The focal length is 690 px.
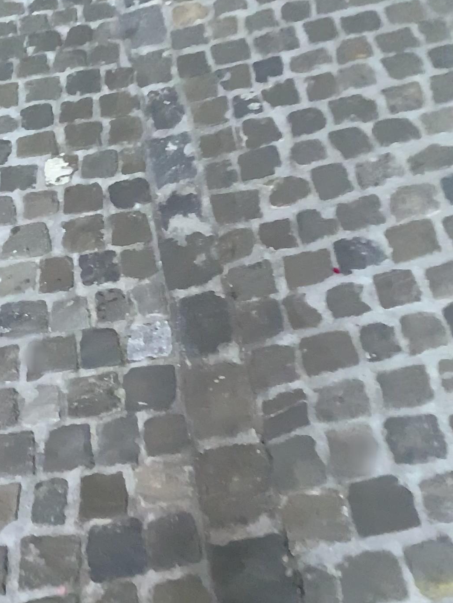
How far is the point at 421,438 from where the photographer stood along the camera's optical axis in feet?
3.90

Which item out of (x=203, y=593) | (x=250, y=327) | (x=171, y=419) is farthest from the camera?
(x=250, y=327)

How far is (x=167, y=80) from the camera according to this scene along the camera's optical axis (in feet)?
6.04

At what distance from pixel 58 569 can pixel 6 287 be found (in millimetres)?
627

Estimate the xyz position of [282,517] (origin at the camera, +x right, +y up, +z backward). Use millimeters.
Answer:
(94, -362, -1149)

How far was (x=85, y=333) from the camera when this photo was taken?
4.59ft

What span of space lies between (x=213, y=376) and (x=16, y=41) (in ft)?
4.19

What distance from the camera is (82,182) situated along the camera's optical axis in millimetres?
1649

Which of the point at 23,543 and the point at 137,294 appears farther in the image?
the point at 137,294

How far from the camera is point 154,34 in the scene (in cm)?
196

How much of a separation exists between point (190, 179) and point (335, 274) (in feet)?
1.44

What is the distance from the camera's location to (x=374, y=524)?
1120 millimetres

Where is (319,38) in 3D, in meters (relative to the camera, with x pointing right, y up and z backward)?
(0.24, 0.68, -1.83)

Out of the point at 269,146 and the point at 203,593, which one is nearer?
the point at 203,593

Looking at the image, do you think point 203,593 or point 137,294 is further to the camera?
point 137,294

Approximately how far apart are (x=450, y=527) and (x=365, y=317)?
418 mm

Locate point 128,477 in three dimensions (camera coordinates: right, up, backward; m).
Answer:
(-0.18, -0.32, -1.21)

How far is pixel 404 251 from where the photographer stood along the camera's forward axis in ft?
4.62

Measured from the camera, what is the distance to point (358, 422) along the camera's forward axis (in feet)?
4.01

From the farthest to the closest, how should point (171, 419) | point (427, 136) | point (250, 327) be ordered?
point (427, 136) → point (250, 327) → point (171, 419)

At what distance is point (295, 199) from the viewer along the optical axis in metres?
1.53

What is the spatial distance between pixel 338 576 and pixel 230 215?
31.3 inches

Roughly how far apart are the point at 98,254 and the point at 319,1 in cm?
97
